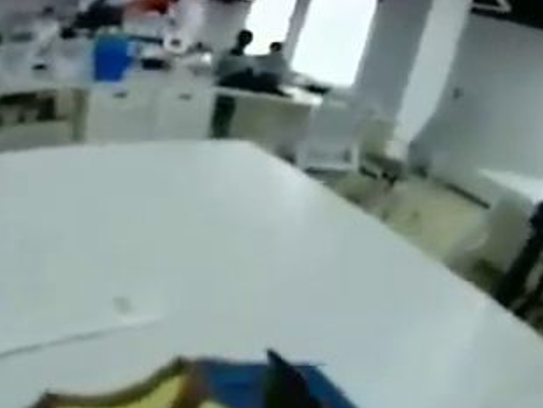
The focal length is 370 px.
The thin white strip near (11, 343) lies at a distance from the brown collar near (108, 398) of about 0.12m.
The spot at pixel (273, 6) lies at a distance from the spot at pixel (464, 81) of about 3.53m.
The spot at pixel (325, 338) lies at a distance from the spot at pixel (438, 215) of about 3.21m.
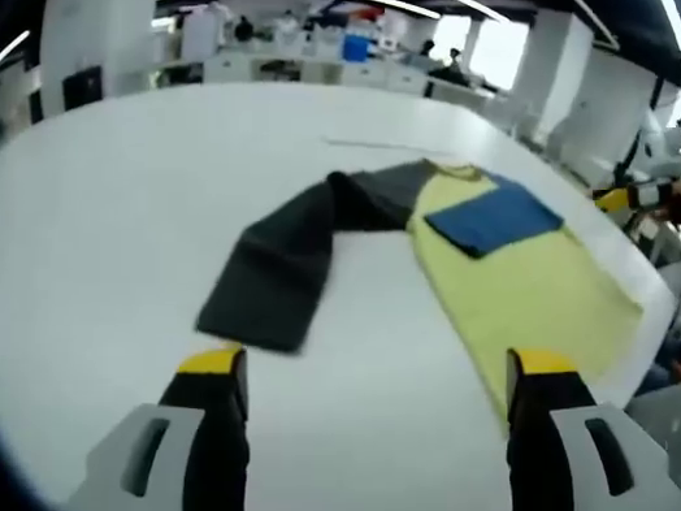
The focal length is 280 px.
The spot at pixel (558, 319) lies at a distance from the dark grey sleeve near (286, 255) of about 0.30m.
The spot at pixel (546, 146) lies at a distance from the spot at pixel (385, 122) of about 3.53m.
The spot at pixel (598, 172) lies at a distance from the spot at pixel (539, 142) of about 1.75m.
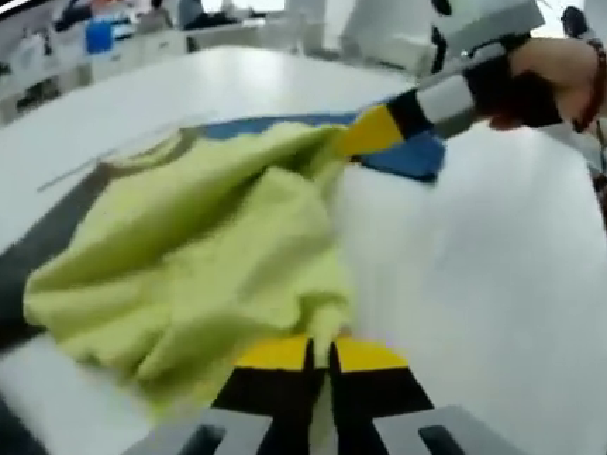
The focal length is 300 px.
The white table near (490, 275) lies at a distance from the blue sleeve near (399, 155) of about 0.17m.
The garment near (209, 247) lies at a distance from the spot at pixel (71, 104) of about 0.67m.
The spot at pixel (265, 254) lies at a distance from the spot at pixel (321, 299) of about 0.04m.
